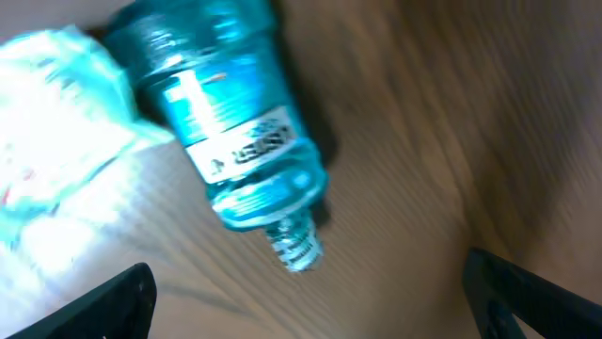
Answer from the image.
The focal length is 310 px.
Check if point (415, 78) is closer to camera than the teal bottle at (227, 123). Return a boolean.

false

